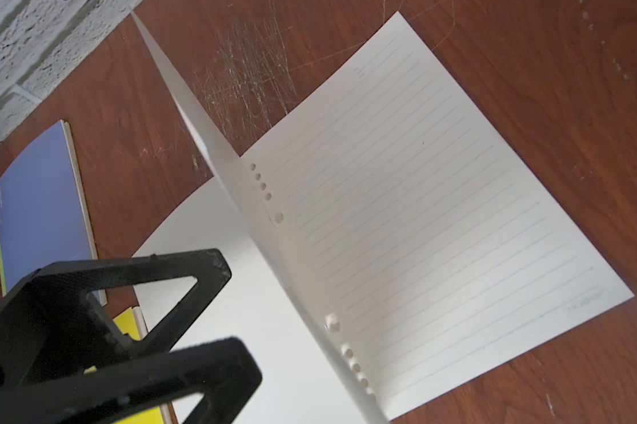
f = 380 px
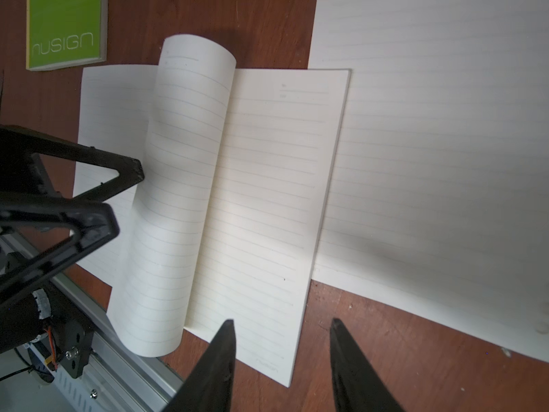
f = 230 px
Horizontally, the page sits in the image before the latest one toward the right.
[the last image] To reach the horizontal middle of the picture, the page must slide right.
